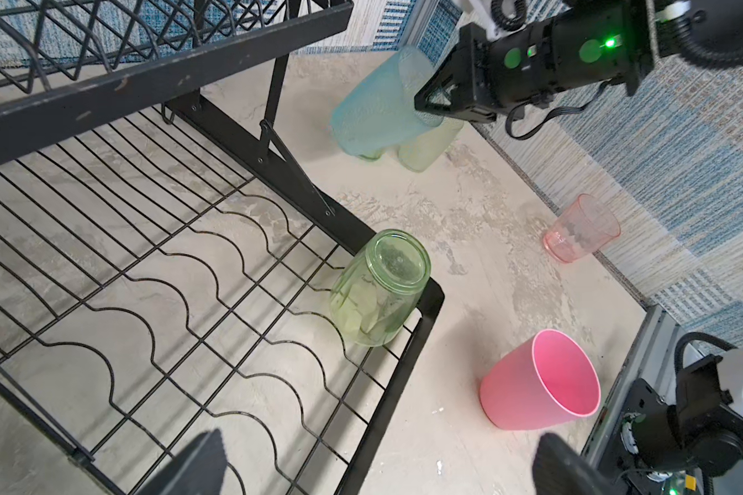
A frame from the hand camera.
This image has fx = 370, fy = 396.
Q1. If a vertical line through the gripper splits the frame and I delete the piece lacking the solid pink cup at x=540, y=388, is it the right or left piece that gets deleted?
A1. Left.

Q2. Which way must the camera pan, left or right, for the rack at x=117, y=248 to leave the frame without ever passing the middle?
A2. Right.

